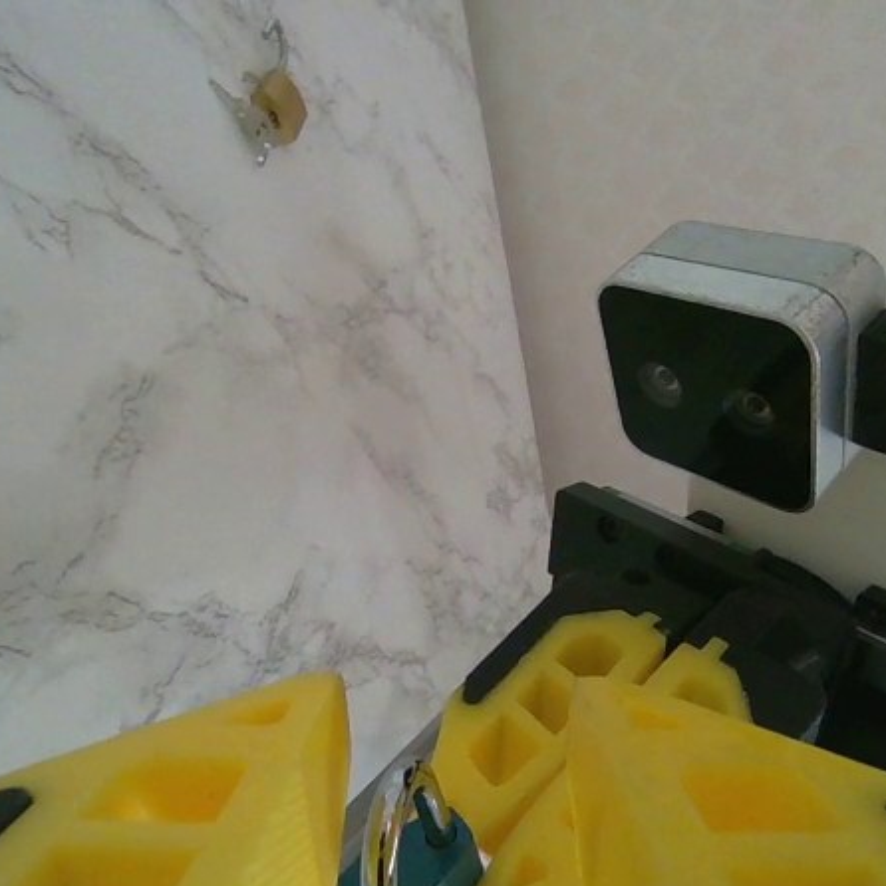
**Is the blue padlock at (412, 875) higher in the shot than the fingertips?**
No.

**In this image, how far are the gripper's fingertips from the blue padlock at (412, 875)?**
0.027 m from the fingertips.

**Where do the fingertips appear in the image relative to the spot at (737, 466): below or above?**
In the image, the fingertips are below the spot at (737, 466).

